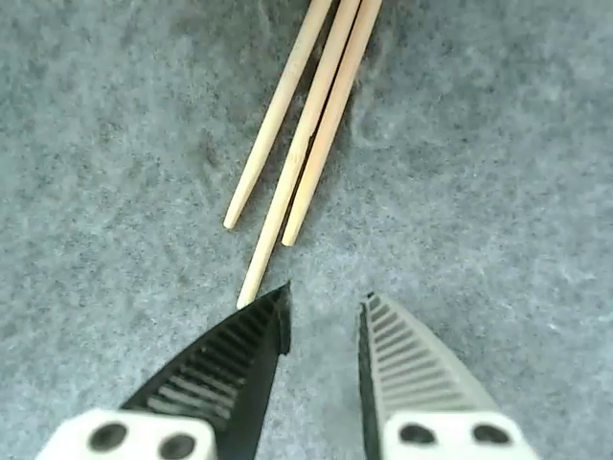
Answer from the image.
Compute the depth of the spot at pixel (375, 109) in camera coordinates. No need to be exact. roughly 14cm
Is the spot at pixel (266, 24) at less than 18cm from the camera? yes
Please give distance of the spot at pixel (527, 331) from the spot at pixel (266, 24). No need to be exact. roughly 14cm
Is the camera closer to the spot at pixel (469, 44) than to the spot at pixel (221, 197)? yes
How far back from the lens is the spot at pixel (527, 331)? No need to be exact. roughly 15cm
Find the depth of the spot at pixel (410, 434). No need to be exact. roughly 7cm
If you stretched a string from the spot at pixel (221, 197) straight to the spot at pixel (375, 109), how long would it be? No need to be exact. roughly 6cm
